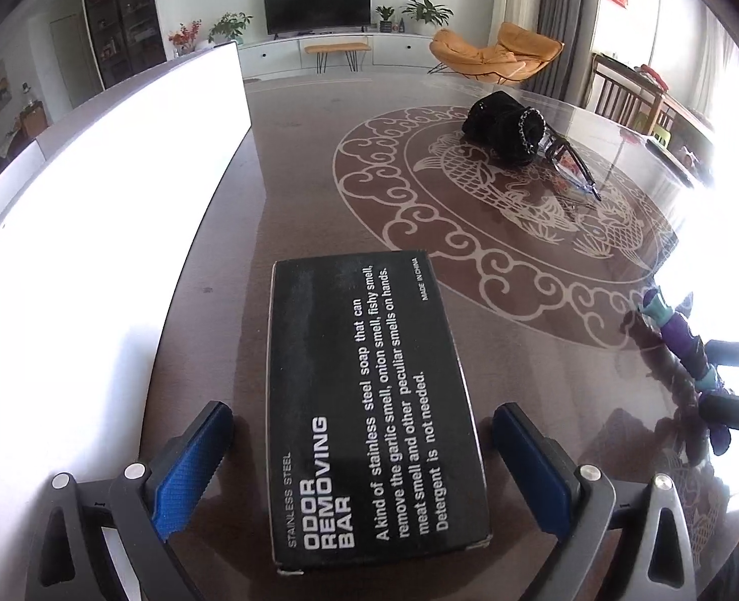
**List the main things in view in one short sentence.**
There is a small black box, a sparkly black item, a purple and teal object and a white panel on a brown table, with an orange chair, a bench, plants and a TV behind.

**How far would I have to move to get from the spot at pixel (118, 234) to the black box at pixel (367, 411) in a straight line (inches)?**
4.8 inches

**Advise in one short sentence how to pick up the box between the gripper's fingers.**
Close the fingers gently on its left and right sides so the cardboard isn't crushed, then lift it straight up.

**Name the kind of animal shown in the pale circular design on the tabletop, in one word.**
Fish

